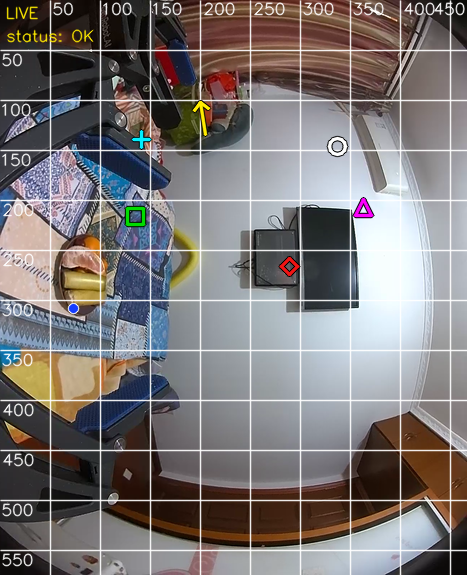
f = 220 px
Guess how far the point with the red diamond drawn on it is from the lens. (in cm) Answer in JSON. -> {"result_cm": 143.7}
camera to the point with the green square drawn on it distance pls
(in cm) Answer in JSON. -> {"result_cm": 64.4}
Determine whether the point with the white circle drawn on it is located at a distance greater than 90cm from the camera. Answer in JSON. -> {"result": true}
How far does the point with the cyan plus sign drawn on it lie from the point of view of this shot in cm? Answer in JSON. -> {"result_cm": 89.8}
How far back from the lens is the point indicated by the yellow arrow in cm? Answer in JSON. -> {"result_cm": 118.8}
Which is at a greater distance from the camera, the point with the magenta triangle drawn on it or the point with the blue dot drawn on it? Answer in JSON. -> {"result": "point with the magenta triangle drawn on it"}
